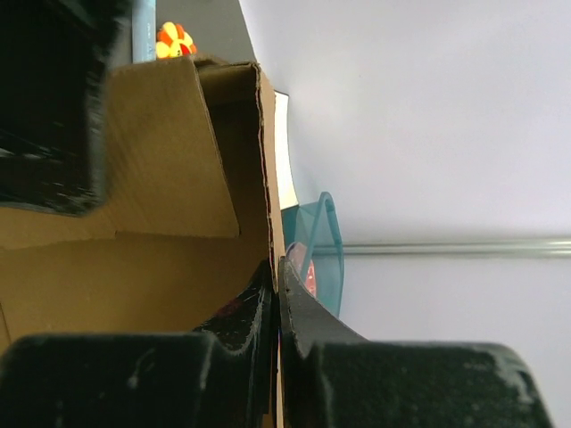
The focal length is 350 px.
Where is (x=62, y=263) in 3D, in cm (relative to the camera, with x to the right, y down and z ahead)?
(-11.8, 2.5, 18.3)

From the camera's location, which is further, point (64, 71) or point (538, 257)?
point (538, 257)

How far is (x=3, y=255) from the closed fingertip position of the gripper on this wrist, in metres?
0.156

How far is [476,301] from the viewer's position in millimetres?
693

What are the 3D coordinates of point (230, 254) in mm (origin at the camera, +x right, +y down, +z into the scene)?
(-28, 19, 176)

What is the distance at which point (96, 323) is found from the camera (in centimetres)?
18.1

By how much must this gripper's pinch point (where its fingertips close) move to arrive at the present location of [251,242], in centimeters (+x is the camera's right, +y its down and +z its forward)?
(-1.3, -0.8, 2.3)

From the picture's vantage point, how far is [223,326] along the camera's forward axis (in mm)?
79

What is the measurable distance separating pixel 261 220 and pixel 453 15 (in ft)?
1.767

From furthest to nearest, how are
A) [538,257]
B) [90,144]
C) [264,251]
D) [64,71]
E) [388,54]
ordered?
[538,257]
[388,54]
[264,251]
[90,144]
[64,71]

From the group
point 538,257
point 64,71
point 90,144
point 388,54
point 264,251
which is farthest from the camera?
point 538,257

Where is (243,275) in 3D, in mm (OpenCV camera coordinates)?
(-21, 30, 176)

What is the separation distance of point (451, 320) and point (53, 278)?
0.683 metres

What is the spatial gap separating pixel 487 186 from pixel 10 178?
0.769m

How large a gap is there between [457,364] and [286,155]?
648 mm

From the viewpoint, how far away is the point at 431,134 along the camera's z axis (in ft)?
2.133

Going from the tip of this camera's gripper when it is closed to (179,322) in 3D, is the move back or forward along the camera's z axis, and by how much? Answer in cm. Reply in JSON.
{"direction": "forward", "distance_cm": 2.9}

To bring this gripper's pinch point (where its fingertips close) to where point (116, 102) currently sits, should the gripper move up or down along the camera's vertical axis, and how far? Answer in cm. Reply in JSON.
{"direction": "up", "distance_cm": 5.4}

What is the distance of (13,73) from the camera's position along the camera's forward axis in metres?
0.069

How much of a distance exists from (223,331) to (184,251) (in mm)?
112

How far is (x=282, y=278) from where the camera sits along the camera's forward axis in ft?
0.384

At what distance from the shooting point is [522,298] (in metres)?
0.675

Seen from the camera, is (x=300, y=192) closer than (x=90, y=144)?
No

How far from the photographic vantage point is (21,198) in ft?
0.338

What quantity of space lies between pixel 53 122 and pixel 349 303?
0.738 metres

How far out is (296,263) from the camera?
60.8cm
